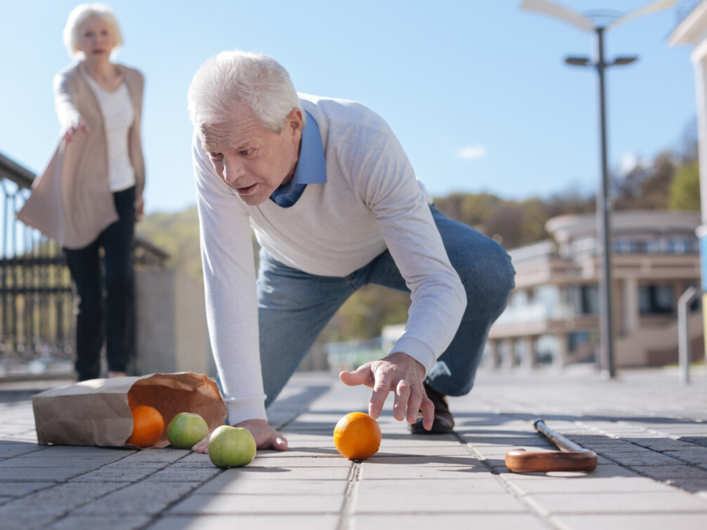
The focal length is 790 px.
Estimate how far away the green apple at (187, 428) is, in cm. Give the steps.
Endpoints: (166, 430), (208, 430)
True size ≈ 15.2 cm
Size in the image = 208 - 166 = 42 px
Depth = focal length * true size / size in the image = 790 * 15.2 / 42 = 285.9 cm
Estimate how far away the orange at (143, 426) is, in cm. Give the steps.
Endpoints: (143, 405), (143, 448)
True size ≈ 15.7 cm
Size in the image = 448 - 405 = 43 px
Depth = focal length * true size / size in the image = 790 * 15.7 / 43 = 288.4 cm
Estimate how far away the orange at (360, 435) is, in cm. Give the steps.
Endpoints: (357, 411), (357, 459)
True size ≈ 14.6 cm
Size in the image = 459 - 411 = 48 px
Depth = focal length * true size / size in the image = 790 * 14.6 / 48 = 240.3 cm
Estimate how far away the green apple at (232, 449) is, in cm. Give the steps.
Endpoints: (207, 447), (256, 447)
True size ≈ 14.0 cm
Size in the image = 256 - 207 = 49 px
Depth = focal length * true size / size in the image = 790 * 14.0 / 49 = 225.7 cm
